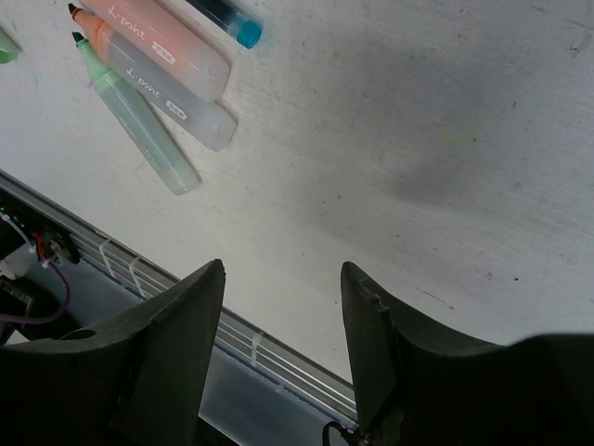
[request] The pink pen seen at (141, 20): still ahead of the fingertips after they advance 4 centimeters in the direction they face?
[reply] yes
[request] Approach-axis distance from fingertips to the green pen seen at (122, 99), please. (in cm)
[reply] About 10 centimeters, forward only.
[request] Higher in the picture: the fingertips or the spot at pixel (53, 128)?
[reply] The spot at pixel (53, 128) is higher in the picture.
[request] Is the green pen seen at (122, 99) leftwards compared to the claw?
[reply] yes
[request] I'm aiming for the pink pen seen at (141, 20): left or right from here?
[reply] Left, no doubt.
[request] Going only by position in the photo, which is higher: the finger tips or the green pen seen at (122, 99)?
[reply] The green pen seen at (122, 99) is higher in the photo.
